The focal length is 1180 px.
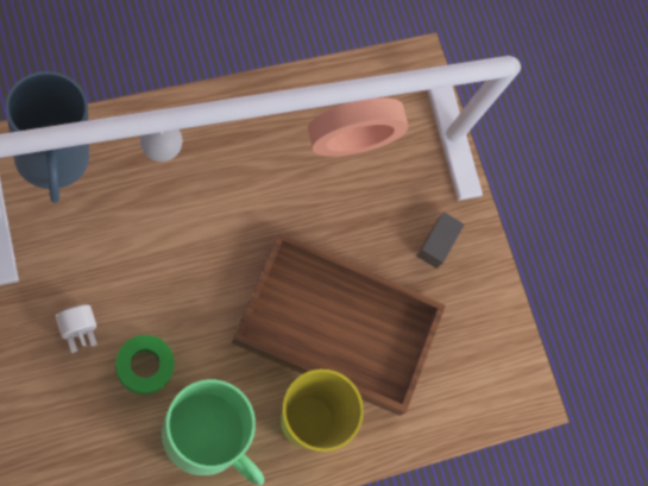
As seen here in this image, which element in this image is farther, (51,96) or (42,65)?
(42,65)

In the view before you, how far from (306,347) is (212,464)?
16.8cm

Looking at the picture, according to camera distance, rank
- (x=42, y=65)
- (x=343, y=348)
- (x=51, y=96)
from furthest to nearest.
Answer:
(x=42, y=65), (x=343, y=348), (x=51, y=96)

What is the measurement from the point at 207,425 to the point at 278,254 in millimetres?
213

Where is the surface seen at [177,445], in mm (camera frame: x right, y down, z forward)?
(-159, 219, 1280)

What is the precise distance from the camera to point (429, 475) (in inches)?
81.88

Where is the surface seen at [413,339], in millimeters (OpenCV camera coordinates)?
(103, 111, 1363)

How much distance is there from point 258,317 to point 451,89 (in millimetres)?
375

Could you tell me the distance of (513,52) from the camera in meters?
2.339

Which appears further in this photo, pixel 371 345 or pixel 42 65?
pixel 42 65

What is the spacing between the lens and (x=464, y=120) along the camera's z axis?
1.369 meters

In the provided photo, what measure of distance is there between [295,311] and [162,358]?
162 mm

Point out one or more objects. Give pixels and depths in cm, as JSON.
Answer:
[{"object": "mug", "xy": [211, 430], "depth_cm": 129.0}, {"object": "cup", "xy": [321, 411], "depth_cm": 131.9}, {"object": "plug", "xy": [76, 324], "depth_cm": 126.0}, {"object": "ball", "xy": [162, 145], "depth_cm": 118.3}]

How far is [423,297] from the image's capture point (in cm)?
135.2

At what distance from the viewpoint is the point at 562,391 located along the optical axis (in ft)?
7.114

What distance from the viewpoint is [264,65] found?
7.320 ft

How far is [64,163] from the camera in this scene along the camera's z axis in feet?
3.904

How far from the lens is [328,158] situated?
55.37 inches
